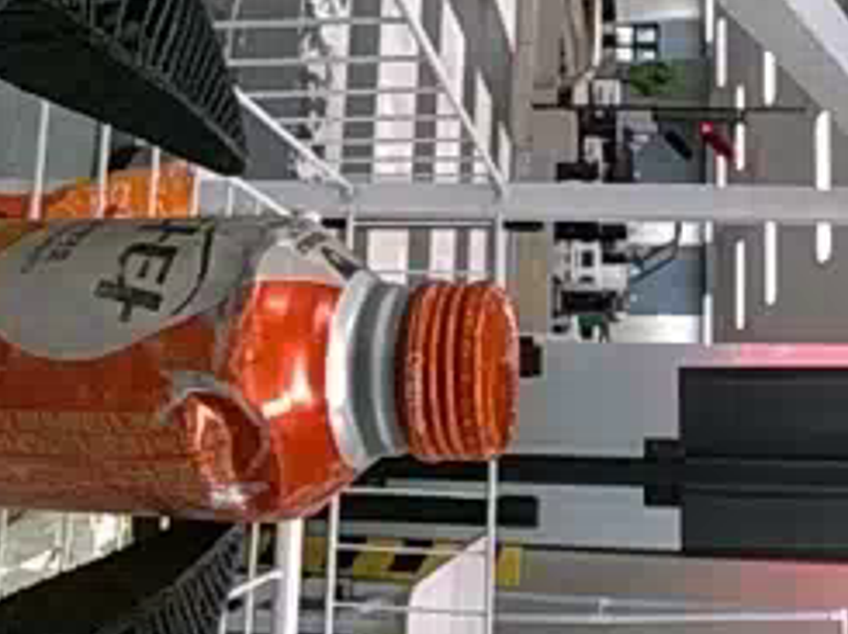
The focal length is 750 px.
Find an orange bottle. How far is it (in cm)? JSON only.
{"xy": [174, 368], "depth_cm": 13.1}
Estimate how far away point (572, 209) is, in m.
0.357
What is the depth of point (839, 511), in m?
1.244
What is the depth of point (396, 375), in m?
0.141
